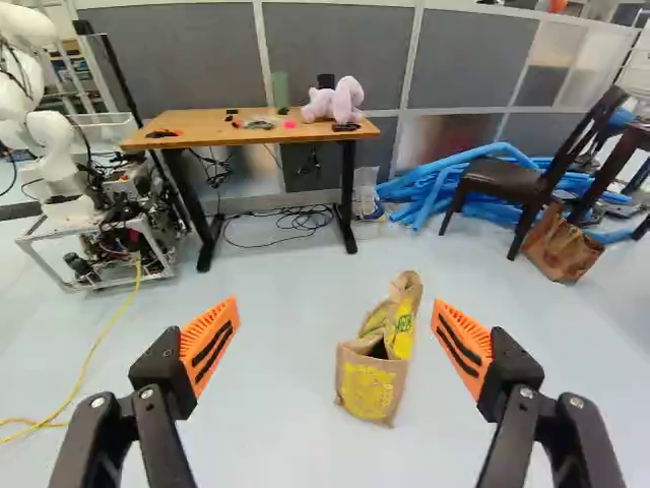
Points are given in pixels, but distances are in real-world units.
Measured point to point, the point at 254,243 and the point at 300,371 are 0.90 metres apart.
Of the point at 254,243 and the point at 413,349, the one sitting further away is the point at 254,243.
Between the point at 300,371 and the point at 236,211, the one that comes first in depth is the point at 300,371.
The distance between the camera and the point at 556,316 comes out to 1.17 metres.
The depth gap between the point at 457,64 and the farther point at 436,157 is 0.38 metres.
